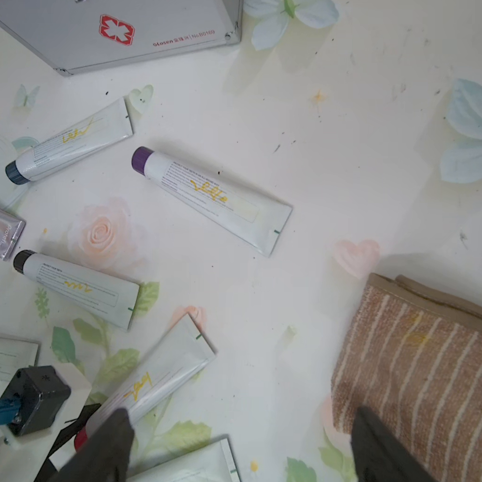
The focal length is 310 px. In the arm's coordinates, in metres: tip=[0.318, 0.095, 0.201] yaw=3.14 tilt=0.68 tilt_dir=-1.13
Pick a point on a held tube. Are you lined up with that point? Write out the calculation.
Held tube: at (159, 381)
Spot straight below the gripper: (317, 329)
Error right in the picture ~ -0.158 m
Error up in the picture ~ -0.054 m
Picture right, in the arm's axes = (cos(yaw), sin(yaw)) = (cos(3.14), sin(3.14)) = (-1.000, 0.002)
Picture up, in the arm's axes = (-sin(yaw), cos(yaw)) = (-0.002, -1.000)
Move = error right * picture right + error up * picture up = -0.158 * (-1.000, 0.002) + (-0.054) * (-0.002, -1.000) = (0.158, 0.054) m
Goal = tip + move = (0.318, 0.095) + (0.158, 0.054) = (0.476, 0.149) m
Length of the move = sqrt(0.158**2 + 0.054**2) = 0.167 m
Lined up (within 0.02 m)? 0.167 >= 0.02, so no
